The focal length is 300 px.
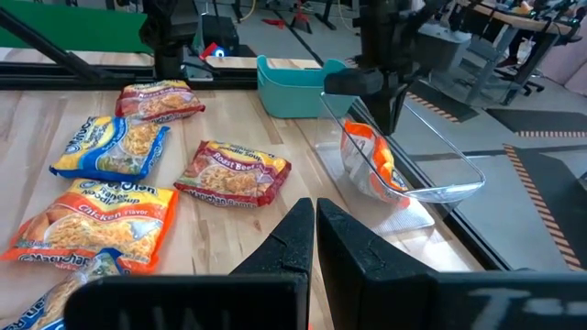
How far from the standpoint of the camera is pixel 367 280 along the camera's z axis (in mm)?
58

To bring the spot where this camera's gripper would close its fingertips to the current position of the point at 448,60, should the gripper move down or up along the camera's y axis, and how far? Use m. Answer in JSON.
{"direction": "up", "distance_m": 0.125}

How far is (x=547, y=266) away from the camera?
5.022ft

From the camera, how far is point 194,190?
39.3 centimetres

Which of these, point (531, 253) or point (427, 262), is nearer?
point (427, 262)

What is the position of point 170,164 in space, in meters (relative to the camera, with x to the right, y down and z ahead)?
(-0.178, 0.000, 0.442)

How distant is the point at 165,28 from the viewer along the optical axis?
1.706ft

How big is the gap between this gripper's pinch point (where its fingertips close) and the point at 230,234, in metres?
0.278

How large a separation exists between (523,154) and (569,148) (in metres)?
0.623

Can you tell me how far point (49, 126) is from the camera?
0.459 meters

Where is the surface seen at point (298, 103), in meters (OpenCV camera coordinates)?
(0.014, -0.115, 0.561)

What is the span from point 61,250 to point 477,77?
347.9cm

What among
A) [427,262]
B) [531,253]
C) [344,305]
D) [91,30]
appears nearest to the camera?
[344,305]

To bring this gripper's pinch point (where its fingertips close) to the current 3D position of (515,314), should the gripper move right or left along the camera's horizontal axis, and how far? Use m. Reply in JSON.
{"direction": "right", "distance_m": 0.017}

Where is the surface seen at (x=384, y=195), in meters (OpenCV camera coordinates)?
(0.112, 0.037, 0.357)

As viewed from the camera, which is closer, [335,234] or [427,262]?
[335,234]

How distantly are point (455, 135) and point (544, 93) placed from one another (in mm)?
2226

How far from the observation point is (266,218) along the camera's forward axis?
15.54 inches

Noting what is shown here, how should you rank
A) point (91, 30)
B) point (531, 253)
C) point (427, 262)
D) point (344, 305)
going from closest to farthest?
1. point (344, 305)
2. point (427, 262)
3. point (91, 30)
4. point (531, 253)

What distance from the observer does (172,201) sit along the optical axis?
0.371 meters

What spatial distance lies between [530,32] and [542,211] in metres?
1.899

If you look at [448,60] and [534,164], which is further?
[534,164]

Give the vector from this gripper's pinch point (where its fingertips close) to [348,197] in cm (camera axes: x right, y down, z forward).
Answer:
(7.5, 3.1, 34.1)

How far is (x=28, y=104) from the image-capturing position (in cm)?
49.3

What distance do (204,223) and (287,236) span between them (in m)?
0.320

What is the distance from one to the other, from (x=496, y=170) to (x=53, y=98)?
98.99 inches

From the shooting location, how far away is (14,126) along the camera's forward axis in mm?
446
